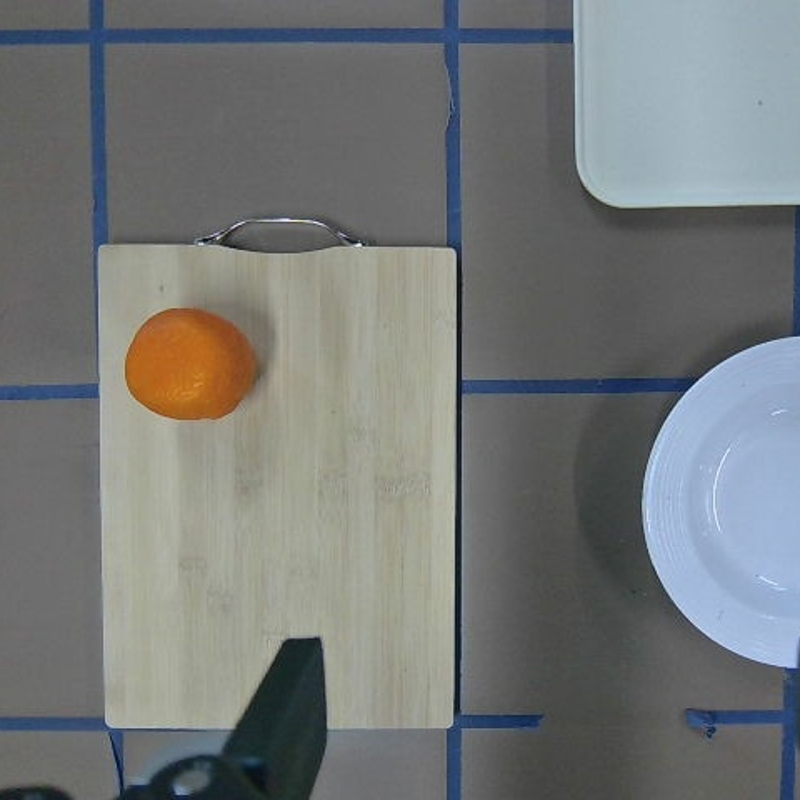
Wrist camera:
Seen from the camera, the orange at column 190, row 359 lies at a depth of 0.459 metres.
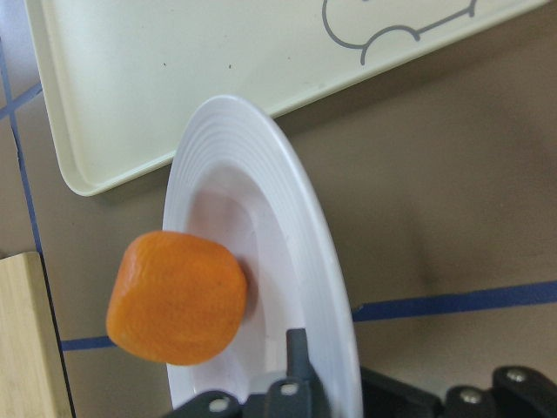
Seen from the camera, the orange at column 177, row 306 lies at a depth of 0.205 metres.
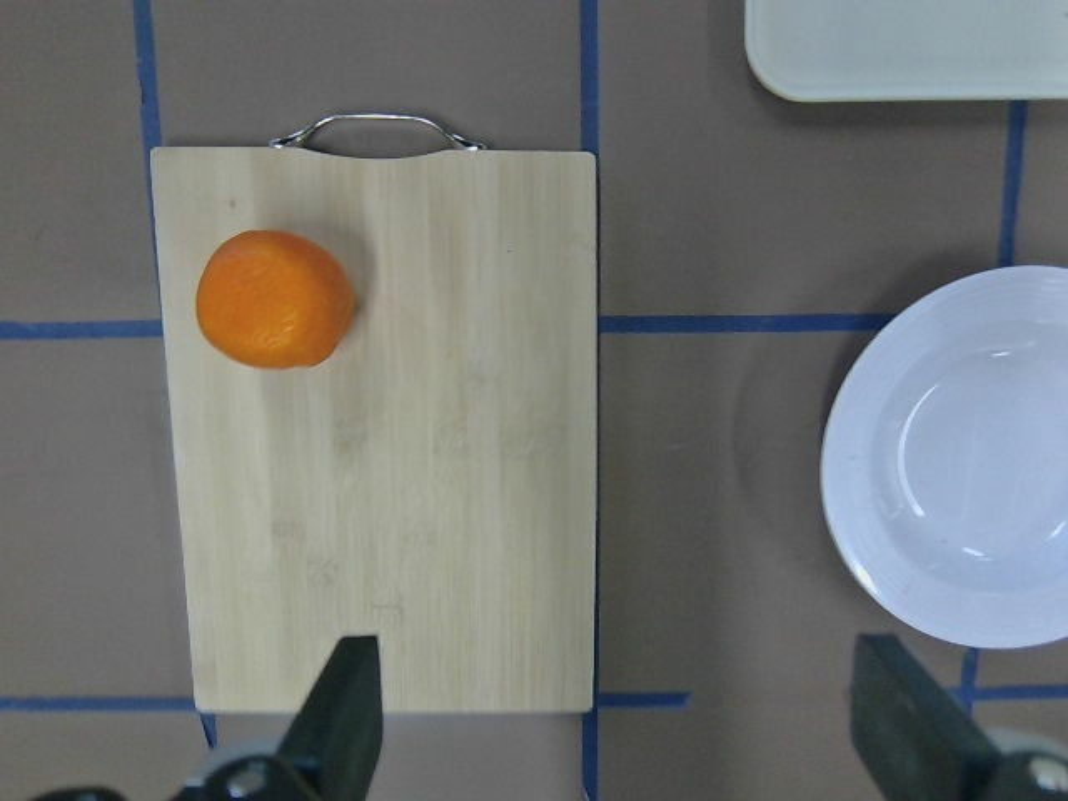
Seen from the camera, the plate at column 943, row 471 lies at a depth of 0.463 metres.
